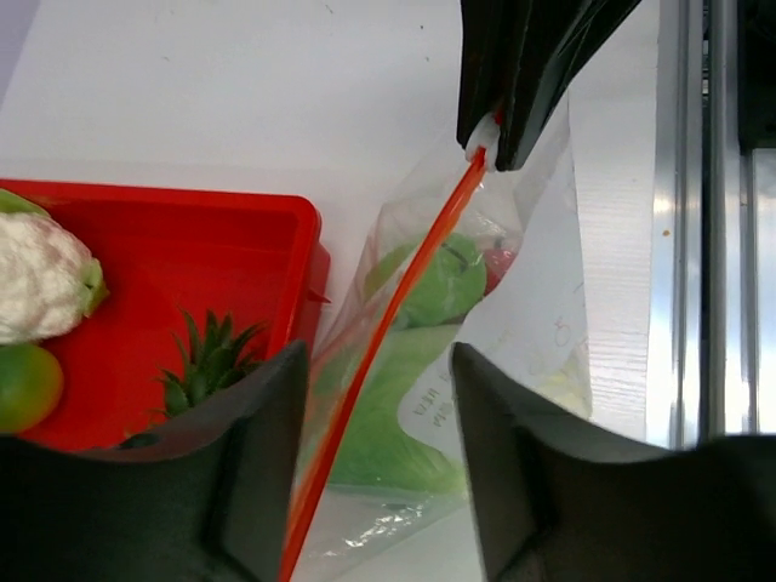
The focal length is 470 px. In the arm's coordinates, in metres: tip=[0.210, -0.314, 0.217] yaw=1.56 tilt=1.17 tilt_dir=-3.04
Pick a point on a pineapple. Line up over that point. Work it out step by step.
Pineapple: pixel (216, 364)
Spot straight below the gripper: (458, 403)
Offset right in the picture ~ -0.151 m
Offset up in the picture ~ 0.021 m
Picture right, in the arm's axes = (cos(yaw), sin(yaw)) = (cos(1.56), sin(1.56)) = (0.011, 1.000)
Picture up, in the arm's axes = (-sin(yaw), cos(yaw)) = (-1.000, 0.011)
Move = offset right * picture right + offset up * picture up = -0.151 * (0.011, 1.000) + 0.021 * (-1.000, 0.011) = (-0.023, -0.151) m
Target = tip + move = (0.210, -0.314) + (-0.023, -0.151) = (0.187, -0.465) m
Distance to move = sqrt((-0.023)**2 + (-0.151)**2) = 0.153 m
Lined up before moving (within 0.02 m)? 0.153 >= 0.02, so no
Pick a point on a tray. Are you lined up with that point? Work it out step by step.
Tray: pixel (244, 255)
Spot straight below the gripper: (458, 403)
Offset right in the picture ~ -0.181 m
Offset up in the picture ~ 0.127 m
Picture right, in the arm's axes = (cos(yaw), sin(yaw)) = (cos(1.56), sin(1.56)) = (0.011, 1.000)
Picture up, in the arm's axes = (-sin(yaw), cos(yaw)) = (-1.000, 0.011)
Move = offset right * picture right + offset up * picture up = -0.181 * (0.011, 1.000) + 0.127 * (-1.000, 0.011) = (-0.129, -0.180) m
Target = tip + move = (0.210, -0.314) + (-0.129, -0.180) = (0.081, -0.494) m
Distance to move = sqrt((-0.129)**2 + (-0.180)**2) = 0.221 m
Lined up (within 0.02 m)? 0.221 >= 0.02, so no
